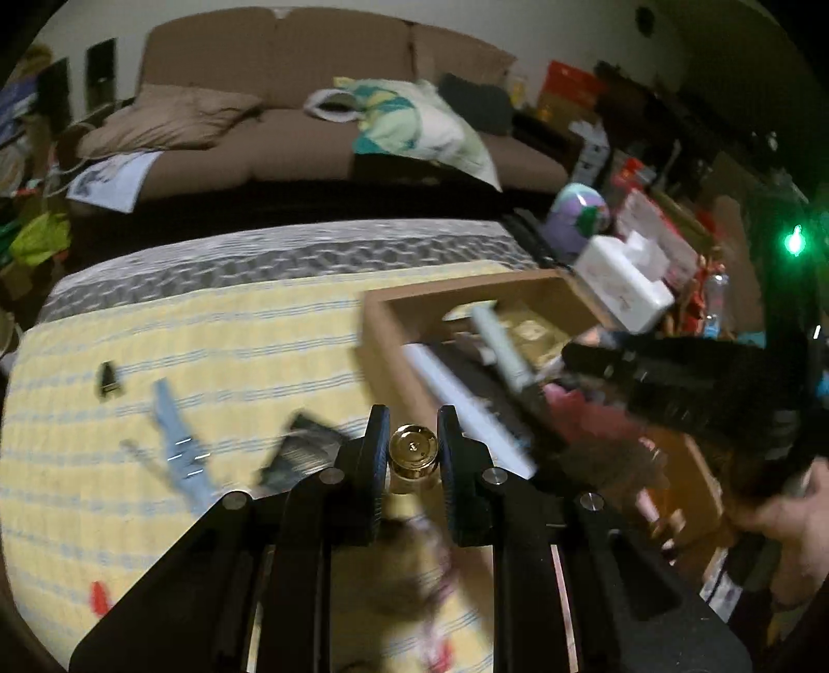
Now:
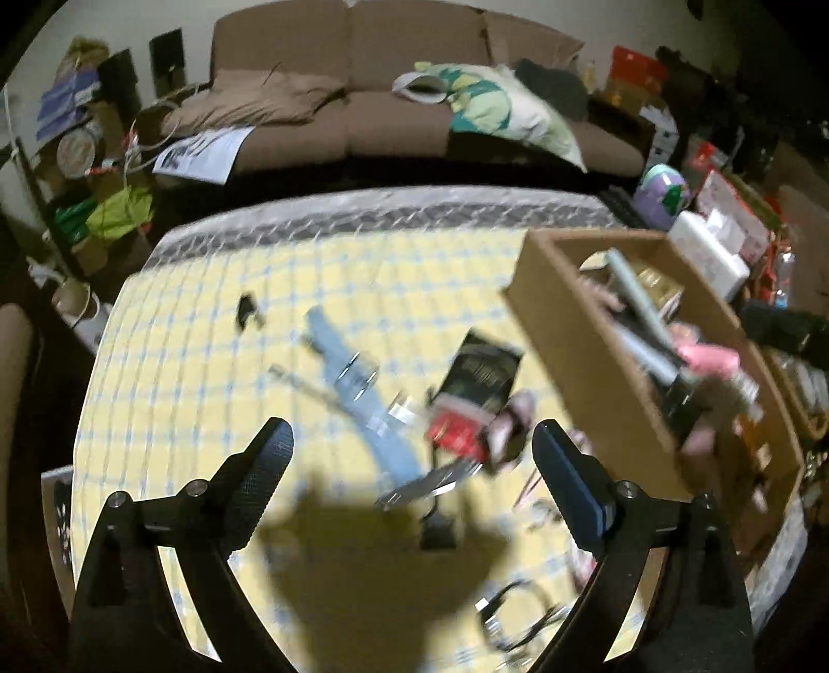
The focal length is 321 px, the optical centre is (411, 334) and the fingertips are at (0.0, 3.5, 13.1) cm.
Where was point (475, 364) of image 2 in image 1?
[296, 447]
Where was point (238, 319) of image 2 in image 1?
[100, 385]
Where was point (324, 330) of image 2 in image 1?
[166, 404]
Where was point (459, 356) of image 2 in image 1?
[287, 437]
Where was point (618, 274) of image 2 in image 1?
[483, 330]
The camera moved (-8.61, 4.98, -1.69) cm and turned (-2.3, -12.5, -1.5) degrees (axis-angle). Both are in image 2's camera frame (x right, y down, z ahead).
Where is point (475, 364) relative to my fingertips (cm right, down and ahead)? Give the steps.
Match in image 1: (296, 447)
Lens distortion: too large to triangulate
Estimated depth ~ 24.3 cm
Right of the camera = (x - centre x) * depth / focal length = (475 - 411) * 24.3 / 321 = 4.8 cm
Down from the camera = (y - centre y) * depth / focal length = (364 - 334) * 24.3 / 321 = 2.3 cm
Offset = (right, down, depth) - fingertips = (4.8, 2.3, 24.3) - (0.0, 3.5, 13.1) = (4.8, -1.2, 11.2) cm
Between the fingers? no
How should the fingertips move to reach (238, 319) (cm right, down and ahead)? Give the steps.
Match in image 1: (100, 385)
Lens distortion: too large to triangulate
Estimated depth ~ 27.1 cm
Right of the camera ~ -16.3 cm
Down from the camera ~ -1.4 cm
Offset = (right, down, depth) - fingertips = (-16.3, -1.4, 27.1) - (0.0, 3.5, 13.1) = (-16.3, -4.9, 14.0) cm
Between the fingers? no
